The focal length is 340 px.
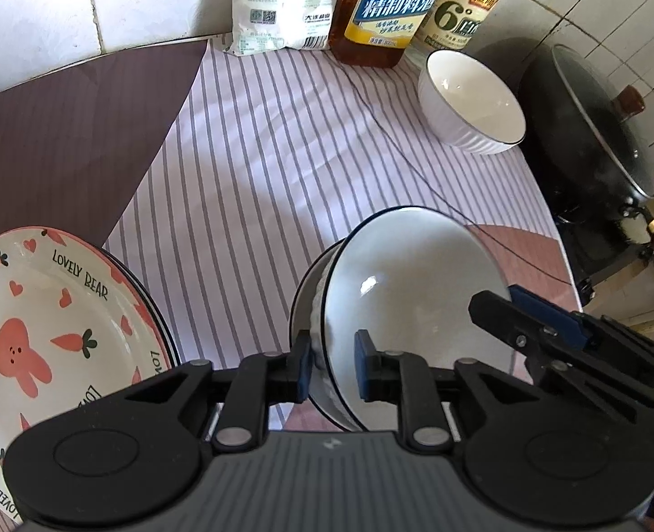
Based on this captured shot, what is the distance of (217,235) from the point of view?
0.228m

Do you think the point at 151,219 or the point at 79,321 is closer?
the point at 79,321

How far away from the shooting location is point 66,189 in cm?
20.3

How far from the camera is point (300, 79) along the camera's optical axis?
0.940ft

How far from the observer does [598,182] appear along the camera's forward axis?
296 mm

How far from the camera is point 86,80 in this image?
22.7cm

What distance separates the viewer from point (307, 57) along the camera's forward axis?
0.297 meters

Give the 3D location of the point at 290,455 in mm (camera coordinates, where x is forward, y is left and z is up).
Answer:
(56, 7, -35)

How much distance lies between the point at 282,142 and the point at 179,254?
12.2cm

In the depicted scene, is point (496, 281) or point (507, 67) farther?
point (507, 67)

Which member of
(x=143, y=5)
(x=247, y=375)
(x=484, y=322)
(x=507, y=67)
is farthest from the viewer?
(x=507, y=67)

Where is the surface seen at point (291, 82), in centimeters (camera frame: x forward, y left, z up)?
(28.2, 3.4, 17.2)

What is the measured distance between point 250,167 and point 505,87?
0.282 metres

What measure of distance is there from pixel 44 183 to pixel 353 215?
0.861 feet

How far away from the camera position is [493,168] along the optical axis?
32.6cm

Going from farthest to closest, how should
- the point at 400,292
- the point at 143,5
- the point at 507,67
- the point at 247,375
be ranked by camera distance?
the point at 507,67, the point at 143,5, the point at 400,292, the point at 247,375

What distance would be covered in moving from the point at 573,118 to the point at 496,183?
13.4 cm

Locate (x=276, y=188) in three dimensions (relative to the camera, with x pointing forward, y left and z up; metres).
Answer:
(0.250, 0.038, 0.059)

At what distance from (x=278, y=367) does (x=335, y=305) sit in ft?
0.204

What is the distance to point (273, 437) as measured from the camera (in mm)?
60

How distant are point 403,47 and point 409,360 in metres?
0.332

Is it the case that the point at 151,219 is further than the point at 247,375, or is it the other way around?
the point at 151,219

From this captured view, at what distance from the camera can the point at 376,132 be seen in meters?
0.292
